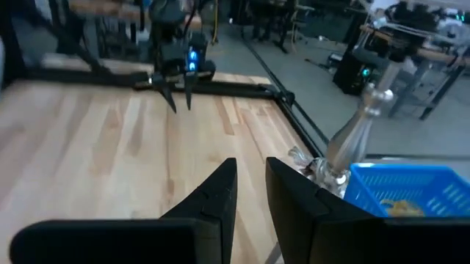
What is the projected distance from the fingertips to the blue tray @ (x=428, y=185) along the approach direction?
16.9 cm forward.

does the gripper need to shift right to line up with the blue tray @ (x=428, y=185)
yes

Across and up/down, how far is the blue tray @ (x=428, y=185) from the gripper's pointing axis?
24.4 cm right and 12.0 cm down.

